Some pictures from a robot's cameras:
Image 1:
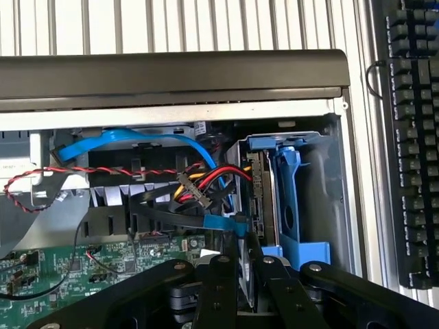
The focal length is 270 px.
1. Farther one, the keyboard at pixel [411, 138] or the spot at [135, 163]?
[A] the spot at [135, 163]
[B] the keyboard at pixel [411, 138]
[B]
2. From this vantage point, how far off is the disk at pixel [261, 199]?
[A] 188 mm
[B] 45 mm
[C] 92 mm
[A]
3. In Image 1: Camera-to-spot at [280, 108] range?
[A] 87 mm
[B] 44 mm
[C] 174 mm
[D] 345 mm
[C]
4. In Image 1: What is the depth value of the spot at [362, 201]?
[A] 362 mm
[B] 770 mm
[A]
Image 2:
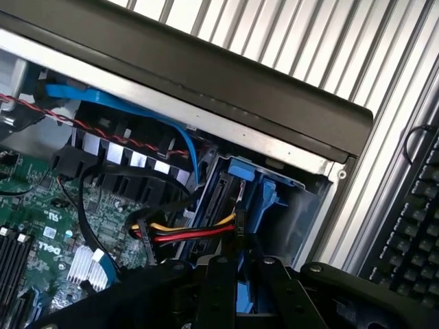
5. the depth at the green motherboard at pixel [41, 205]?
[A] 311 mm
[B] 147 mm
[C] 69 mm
[A]
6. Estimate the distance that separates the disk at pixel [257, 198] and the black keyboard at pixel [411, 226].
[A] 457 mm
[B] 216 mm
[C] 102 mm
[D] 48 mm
[B]
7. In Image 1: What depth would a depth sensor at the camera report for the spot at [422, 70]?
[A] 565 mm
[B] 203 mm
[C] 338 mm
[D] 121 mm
[C]
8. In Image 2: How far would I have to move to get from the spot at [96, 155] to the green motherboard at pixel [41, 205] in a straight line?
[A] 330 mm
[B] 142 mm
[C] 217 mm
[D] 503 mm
[B]
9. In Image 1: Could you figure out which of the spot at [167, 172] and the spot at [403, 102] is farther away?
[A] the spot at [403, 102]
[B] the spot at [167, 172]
[A]
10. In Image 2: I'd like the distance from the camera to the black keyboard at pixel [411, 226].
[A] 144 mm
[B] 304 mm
[B]
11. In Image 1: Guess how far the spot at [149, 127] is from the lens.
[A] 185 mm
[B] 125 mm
[A]
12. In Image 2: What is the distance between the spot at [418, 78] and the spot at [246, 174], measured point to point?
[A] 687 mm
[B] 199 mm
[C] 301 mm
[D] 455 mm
[C]
